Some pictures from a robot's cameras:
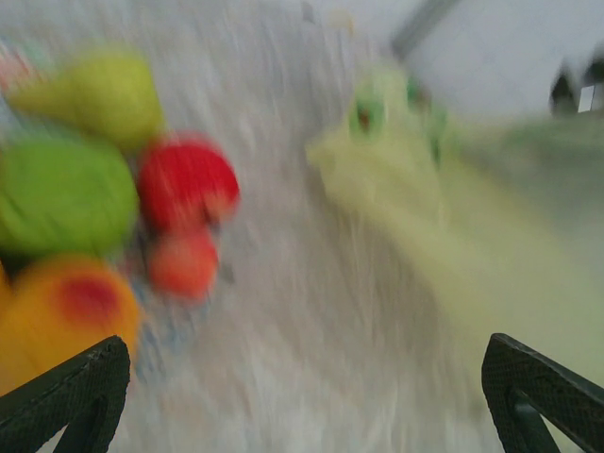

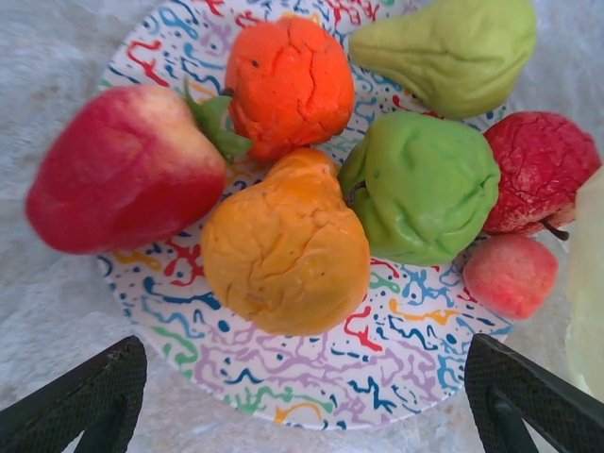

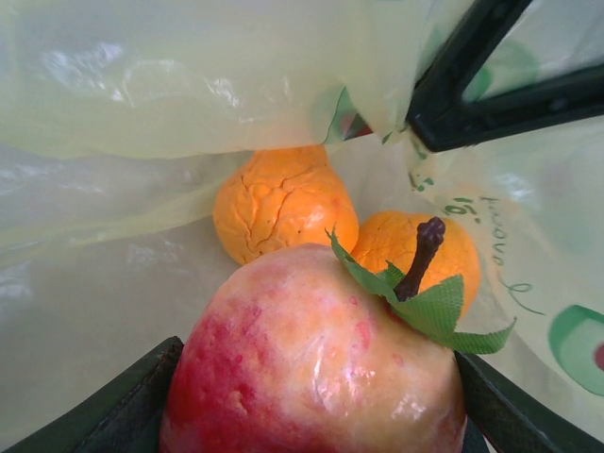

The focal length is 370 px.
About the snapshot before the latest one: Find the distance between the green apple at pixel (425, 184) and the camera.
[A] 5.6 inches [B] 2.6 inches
A

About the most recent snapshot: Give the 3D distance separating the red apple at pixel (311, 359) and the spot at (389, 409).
0.6 inches.

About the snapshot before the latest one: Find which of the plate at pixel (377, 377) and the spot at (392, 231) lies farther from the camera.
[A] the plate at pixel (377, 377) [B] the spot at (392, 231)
A

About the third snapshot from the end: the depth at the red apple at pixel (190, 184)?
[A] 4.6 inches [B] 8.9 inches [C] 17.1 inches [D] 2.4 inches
B

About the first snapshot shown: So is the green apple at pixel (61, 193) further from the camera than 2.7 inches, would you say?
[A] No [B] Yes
B

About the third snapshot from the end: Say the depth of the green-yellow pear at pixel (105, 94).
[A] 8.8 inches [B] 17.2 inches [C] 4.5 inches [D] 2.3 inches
A

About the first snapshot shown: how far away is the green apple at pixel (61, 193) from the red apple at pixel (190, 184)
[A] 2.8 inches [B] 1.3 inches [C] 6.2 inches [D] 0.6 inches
A

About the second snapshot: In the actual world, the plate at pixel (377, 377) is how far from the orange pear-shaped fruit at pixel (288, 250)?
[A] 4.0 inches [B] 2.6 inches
A

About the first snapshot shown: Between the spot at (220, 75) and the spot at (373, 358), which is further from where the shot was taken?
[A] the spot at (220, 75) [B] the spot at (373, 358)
A

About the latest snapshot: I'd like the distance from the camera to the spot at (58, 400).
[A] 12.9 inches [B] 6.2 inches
B

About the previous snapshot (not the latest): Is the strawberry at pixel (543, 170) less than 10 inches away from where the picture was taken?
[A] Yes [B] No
A

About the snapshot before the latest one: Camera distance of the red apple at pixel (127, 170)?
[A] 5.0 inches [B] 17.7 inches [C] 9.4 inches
A

